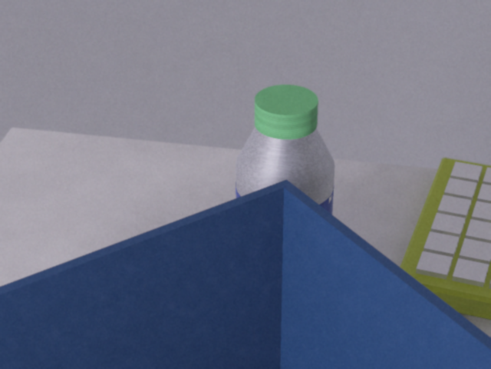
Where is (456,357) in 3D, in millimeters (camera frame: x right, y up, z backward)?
(74, -60, -382)

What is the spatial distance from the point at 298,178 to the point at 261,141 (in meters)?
0.025

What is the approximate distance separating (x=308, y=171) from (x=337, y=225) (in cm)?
9.5

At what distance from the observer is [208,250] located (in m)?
0.439

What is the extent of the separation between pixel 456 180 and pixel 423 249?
6.9 cm

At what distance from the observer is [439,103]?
217.7 cm

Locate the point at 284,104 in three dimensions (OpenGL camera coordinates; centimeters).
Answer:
(1.8, 3.7, -51.3)

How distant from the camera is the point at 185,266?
17.16 inches

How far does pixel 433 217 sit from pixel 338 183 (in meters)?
0.076

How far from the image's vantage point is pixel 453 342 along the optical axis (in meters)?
0.381

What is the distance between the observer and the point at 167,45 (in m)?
2.397

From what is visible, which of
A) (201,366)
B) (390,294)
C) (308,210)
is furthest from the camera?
(201,366)

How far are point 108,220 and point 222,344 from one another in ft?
0.614

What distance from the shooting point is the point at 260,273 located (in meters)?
0.463

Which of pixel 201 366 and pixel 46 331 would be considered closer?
pixel 46 331

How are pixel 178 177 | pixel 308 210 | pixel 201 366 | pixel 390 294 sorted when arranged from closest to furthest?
1. pixel 390 294
2. pixel 308 210
3. pixel 201 366
4. pixel 178 177

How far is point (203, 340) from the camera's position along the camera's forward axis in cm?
46.3

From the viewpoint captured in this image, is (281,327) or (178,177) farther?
(178,177)

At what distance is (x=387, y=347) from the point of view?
418mm

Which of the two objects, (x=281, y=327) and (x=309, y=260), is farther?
(x=281, y=327)

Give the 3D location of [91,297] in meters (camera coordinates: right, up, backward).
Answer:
(-0.058, -0.043, -0.415)

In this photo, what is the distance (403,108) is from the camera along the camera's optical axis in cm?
216.2

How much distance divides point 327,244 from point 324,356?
0.190 ft
